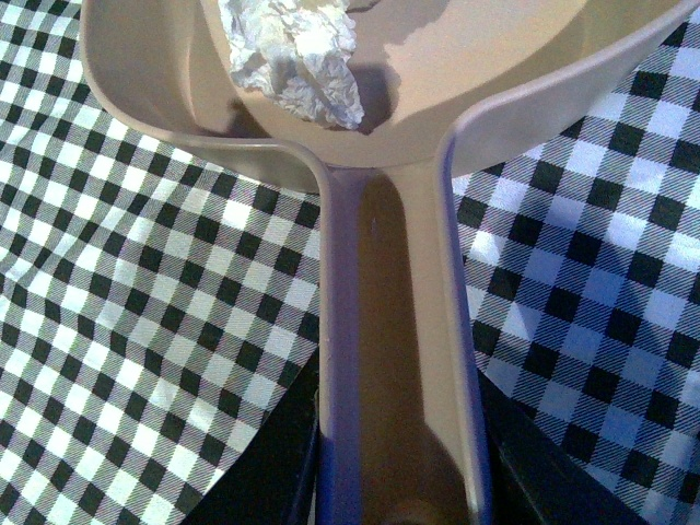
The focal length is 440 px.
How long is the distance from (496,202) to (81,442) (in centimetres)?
20.0

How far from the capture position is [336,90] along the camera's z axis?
164mm

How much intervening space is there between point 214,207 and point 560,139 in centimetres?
13.8

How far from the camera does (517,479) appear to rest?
68mm

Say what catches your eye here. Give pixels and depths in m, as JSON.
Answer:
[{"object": "paper ball", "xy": [292, 58], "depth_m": 0.159}, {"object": "dustpan handle", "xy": [394, 360], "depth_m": 0.090}]

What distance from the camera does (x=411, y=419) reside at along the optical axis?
0.085m

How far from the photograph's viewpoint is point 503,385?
0.151m

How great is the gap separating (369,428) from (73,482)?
17.0 centimetres

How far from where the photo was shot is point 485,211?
0.161 metres

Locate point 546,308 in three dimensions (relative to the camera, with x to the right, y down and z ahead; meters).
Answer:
(0.068, 0.014, 0.151)

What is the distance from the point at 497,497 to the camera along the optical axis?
3.00 inches

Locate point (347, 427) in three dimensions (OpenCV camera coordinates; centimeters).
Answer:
(0.0, 2.9, 8.0)

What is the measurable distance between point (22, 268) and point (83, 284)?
0.134 feet

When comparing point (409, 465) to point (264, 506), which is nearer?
point (264, 506)

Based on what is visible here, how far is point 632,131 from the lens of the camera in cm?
15.2

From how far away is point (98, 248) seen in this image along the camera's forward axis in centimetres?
19.7

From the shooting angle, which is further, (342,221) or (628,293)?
(628,293)

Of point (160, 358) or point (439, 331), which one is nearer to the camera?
point (439, 331)
